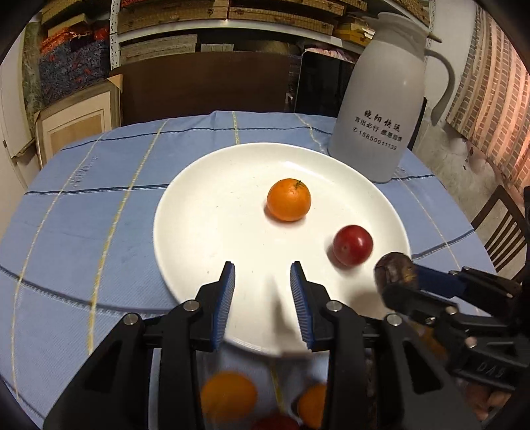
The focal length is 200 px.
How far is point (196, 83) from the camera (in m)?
0.773
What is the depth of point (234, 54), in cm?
71.8
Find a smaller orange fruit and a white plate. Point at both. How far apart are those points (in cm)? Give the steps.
Smaller orange fruit: at (290, 197), depth ≈ 19.4 cm
White plate: at (210, 218), depth ≈ 20.6 cm
Difference in the image plane ≈ 8.2 cm
Depth difference = 20.6 - 19.4 = 1.2 cm
Straight-line distance = √(difference in the image plane² + depth difference²) = √(8.2² + 1.2²) = 8.3 cm
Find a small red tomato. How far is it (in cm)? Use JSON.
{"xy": [352, 242], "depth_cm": 16.6}
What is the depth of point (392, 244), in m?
0.188
